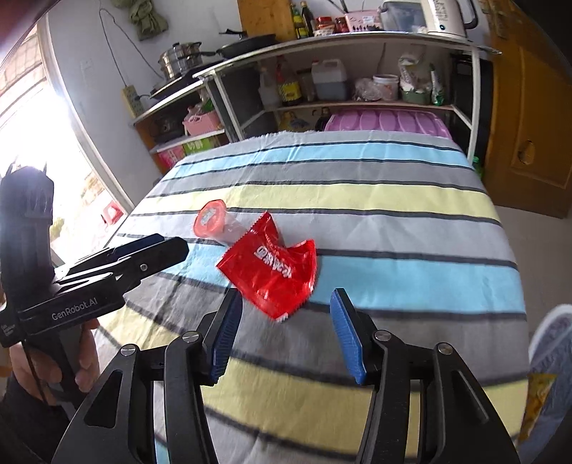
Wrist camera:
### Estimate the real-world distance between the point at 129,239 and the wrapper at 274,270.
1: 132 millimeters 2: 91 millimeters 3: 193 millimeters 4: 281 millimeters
4

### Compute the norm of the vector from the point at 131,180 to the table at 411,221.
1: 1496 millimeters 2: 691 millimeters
1

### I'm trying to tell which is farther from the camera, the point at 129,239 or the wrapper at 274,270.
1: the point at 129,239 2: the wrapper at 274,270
1

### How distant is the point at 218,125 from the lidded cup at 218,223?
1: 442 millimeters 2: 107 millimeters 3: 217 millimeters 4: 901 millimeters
4

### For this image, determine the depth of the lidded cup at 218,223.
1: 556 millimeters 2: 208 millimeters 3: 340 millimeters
2

